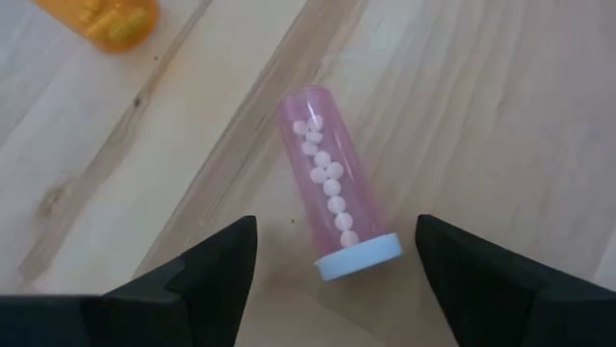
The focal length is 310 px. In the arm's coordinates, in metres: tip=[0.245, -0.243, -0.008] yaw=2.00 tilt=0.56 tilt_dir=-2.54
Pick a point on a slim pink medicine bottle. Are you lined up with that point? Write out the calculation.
Slim pink medicine bottle: at (329, 183)
Going straight down, the gripper lands at: (339, 231)
Error right in the image: about -0.003 m
Error up in the image: about 0.017 m
Image right, in the arm's axes = (cos(yaw), sin(yaw)) = (cos(2.00), sin(2.00)) = (-0.416, 0.909)
Image up, in the arm's axes = (-sin(yaw), cos(yaw)) = (-0.909, -0.416)
Move = error right * image right + error up * image up = -0.003 * (-0.416, 0.909) + 0.017 * (-0.909, -0.416) = (-0.014, -0.010) m
Goal = tip + move = (0.245, -0.243) + (-0.014, -0.010) = (0.231, -0.253) m
Distance to move = sqrt((-0.014)^2 + (-0.010)^2) = 0.017 m
Lined up (within 0.02 m)? 0.017 < 0.02, so yes
